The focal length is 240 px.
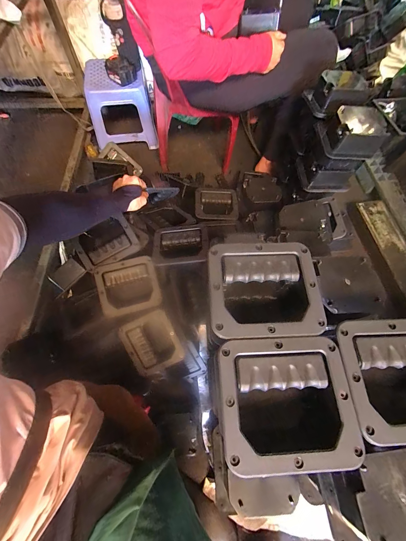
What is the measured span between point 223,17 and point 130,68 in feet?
1.510

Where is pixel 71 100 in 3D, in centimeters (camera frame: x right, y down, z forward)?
(-67.6, -87.7, 122.6)

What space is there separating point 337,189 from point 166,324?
0.647m

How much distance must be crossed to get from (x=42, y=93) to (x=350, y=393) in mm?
1725

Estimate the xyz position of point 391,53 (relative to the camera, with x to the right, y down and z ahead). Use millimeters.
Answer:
(1009, -1163, 1277)

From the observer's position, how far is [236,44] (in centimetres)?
64.1

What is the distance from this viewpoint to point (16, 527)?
0.950 ft

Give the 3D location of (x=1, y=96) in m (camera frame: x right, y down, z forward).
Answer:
(-1.020, -0.881, 1.204)

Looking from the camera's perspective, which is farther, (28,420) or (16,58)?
(16,58)

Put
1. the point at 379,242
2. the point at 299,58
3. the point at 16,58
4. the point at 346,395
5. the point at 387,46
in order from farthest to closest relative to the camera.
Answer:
the point at 387,46, the point at 16,58, the point at 379,242, the point at 299,58, the point at 346,395

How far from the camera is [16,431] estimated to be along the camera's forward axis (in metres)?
0.309

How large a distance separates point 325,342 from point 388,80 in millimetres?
1751

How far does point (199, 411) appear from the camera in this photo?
0.717 m

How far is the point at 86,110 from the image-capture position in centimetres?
123.3

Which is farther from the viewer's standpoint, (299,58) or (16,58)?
(16,58)

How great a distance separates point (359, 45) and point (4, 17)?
4.733 ft

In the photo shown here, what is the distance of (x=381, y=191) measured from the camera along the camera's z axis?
1.091 meters

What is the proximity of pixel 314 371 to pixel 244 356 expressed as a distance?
8.3 centimetres

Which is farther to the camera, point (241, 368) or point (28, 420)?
point (28, 420)

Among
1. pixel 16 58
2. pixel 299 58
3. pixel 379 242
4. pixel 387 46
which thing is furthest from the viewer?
pixel 387 46

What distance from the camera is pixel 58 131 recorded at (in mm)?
1346

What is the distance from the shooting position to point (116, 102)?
99.1cm

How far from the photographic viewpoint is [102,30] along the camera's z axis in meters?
1.063
